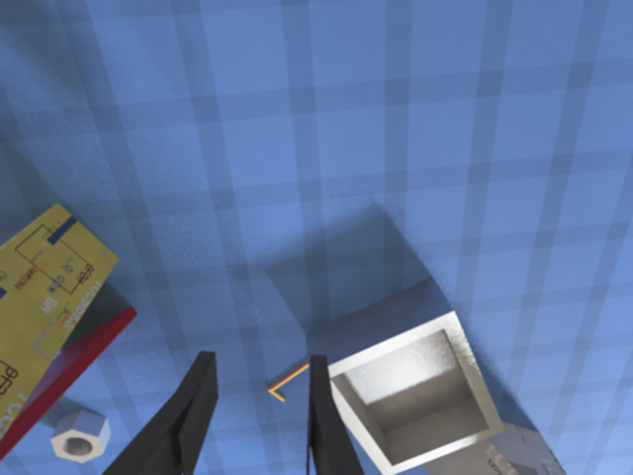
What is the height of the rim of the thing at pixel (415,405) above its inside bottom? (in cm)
2.2

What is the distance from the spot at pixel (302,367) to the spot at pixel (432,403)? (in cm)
8.7

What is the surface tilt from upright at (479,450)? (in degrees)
32

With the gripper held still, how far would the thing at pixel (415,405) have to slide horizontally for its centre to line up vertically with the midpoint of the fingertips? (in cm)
9.8

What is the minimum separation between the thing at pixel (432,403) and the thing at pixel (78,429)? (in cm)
13.1

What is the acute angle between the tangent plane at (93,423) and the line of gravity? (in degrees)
0

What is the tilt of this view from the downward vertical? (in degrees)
28

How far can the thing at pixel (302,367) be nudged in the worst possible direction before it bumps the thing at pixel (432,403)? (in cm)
0.4

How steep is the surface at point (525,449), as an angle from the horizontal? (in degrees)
90

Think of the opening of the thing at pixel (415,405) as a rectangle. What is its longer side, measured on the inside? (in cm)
8.6

